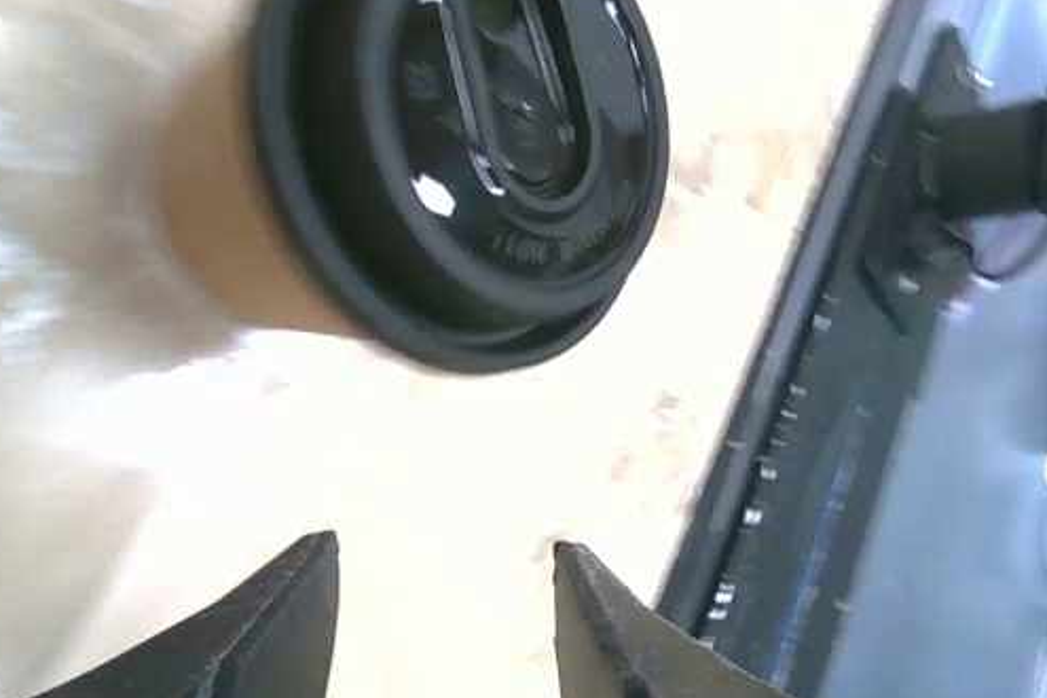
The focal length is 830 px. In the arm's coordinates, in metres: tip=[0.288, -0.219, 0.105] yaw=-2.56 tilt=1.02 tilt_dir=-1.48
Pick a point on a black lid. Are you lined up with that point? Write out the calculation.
Black lid: at (460, 115)
Spot straight below the gripper: (243, 515)
Offset right in the image ~ -0.010 m, after correcting for the viewing angle (in raw pixels, the point is right of the landing spot)
Offset up in the image ~ 0.072 m
Image right, in the arm's axes = (cos(yaw), sin(yaw)) = (cos(-2.56), sin(-2.56)) = (-0.836, -0.549)
Image up, in the arm's axes = (-sin(yaw), cos(yaw)) = (0.549, -0.836)
Move = offset right * image right + offset up * image up = -0.010 * (-0.836, -0.549) + 0.072 * (0.549, -0.836) = (0.048, -0.055) m
Target = tip + move = (0.288, -0.219) + (0.048, -0.055) = (0.336, -0.274) m
Length of the move = sqrt(0.048**2 + (-0.055)**2) = 0.073 m
Lined up (within 0.02 m)? 0.073 >= 0.02, so no
